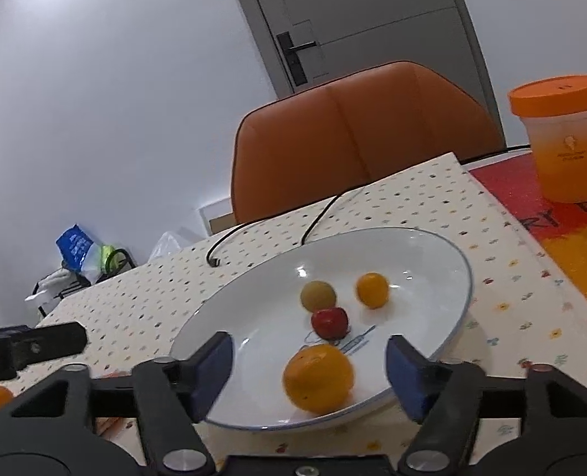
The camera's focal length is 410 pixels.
- At what distance from the camera does the point at x=465, y=169 appear? No need to be exact.
- 0.5 meters
- Please report the distance between the lens and the point at x=447, y=98. No need to be exact.
- 0.7 meters
- The point at x=514, y=429 and the point at x=143, y=121: which is further from the camera?
- the point at x=143, y=121
- How far away from the viewer does the point at x=178, y=174 sit? No need to be exact.
- 1.8 meters
- How far does the point at x=150, y=19 lie from the point of view of this shot? No need to be exact.
- 1.6 meters
- What depth does the camera see the point at x=147, y=98 at? No need to be exact.
- 1.7 meters
- Give an estimate of the distance between the point at x=143, y=121 and the point at x=514, y=429. No need to be exact.
- 1.9 meters
